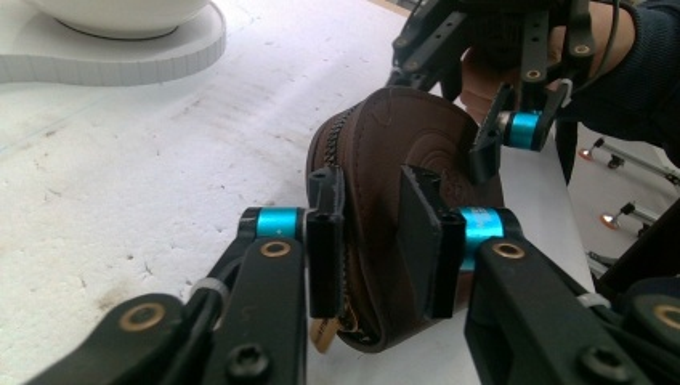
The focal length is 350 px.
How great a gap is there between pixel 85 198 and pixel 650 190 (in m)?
2.180

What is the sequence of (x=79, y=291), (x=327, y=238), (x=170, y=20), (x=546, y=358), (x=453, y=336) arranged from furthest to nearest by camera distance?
(x=170, y=20) → (x=453, y=336) → (x=79, y=291) → (x=327, y=238) → (x=546, y=358)

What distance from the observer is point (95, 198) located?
15.2cm

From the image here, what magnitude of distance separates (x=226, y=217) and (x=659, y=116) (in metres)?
0.314

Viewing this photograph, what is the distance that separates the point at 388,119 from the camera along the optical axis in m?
0.120

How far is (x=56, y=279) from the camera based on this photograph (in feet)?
0.410

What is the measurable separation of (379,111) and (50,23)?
8.80 inches

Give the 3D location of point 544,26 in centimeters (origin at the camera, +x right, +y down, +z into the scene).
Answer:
(9.6, -7.8, 16.3)

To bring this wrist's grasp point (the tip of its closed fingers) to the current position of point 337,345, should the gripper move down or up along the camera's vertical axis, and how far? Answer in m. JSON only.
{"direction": "down", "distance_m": 0.053}

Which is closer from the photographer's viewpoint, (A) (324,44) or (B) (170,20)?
(B) (170,20)

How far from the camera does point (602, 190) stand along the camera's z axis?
151.6 centimetres

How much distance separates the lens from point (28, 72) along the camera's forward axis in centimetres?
18.8

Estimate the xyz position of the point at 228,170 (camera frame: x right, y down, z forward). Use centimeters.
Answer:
(-5.9, -1.2, 18.5)

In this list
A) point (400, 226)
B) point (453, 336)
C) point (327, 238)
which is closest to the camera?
point (327, 238)

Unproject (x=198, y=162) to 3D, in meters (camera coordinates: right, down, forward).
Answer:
(-0.075, -0.016, 0.183)

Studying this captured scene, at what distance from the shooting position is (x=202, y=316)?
61mm

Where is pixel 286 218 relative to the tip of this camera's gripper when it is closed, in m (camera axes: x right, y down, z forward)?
(-0.023, -0.001, -0.027)

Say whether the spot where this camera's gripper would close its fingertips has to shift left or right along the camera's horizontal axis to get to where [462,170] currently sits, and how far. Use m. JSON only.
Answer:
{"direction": "right", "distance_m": 0.043}

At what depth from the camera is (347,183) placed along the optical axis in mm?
101

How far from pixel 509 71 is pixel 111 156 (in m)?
0.221

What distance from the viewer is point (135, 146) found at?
0.179 m

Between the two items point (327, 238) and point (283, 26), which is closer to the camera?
point (327, 238)

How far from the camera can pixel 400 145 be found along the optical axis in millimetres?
121

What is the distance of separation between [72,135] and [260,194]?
97 millimetres

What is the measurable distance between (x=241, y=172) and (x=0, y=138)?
10.8 cm

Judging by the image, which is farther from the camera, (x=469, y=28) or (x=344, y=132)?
(x=469, y=28)

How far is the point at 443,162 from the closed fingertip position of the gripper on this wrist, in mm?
47
